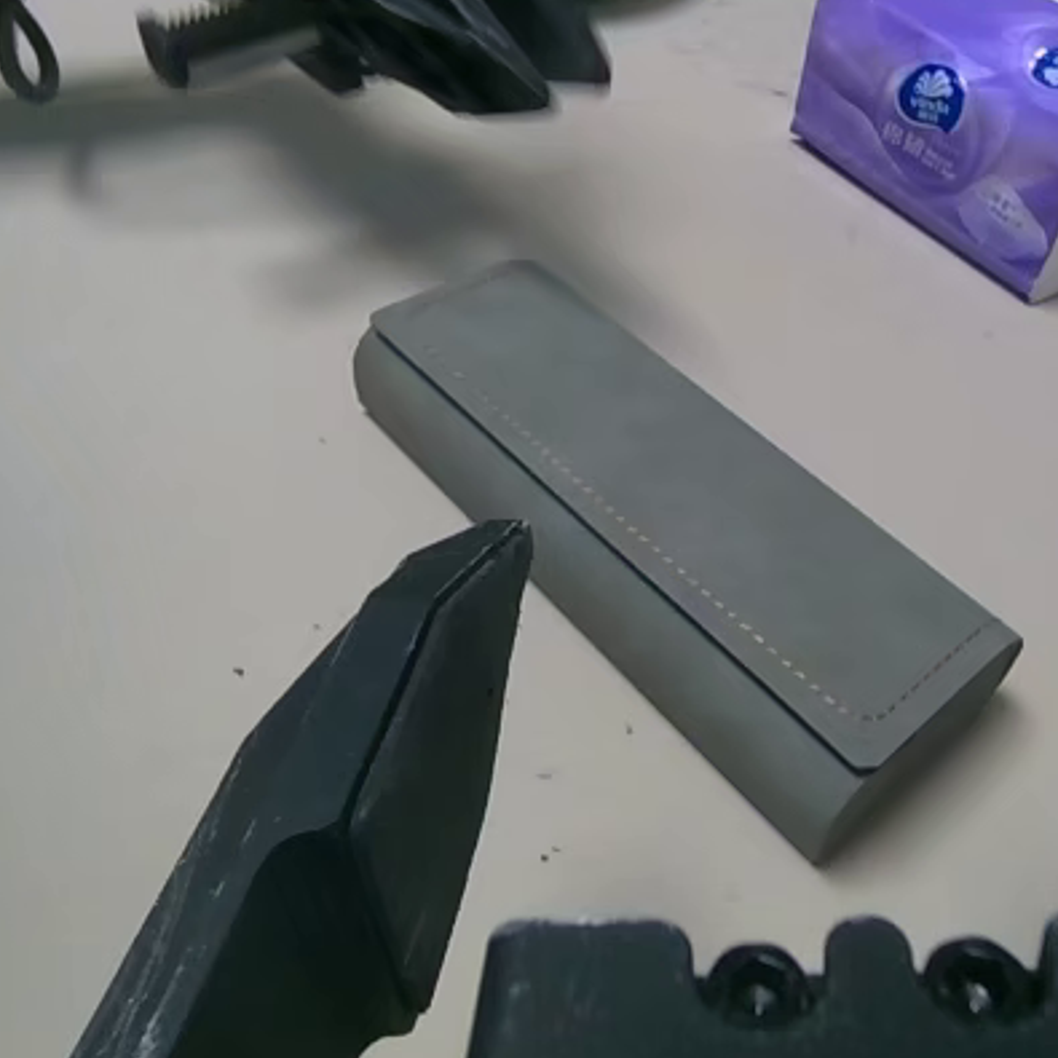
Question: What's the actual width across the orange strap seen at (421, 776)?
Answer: I don't see any orange strap in this image.

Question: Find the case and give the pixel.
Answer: (678, 539)

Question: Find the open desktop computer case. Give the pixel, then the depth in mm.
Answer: This image doesn't seem to have an open desktop computer case in it.

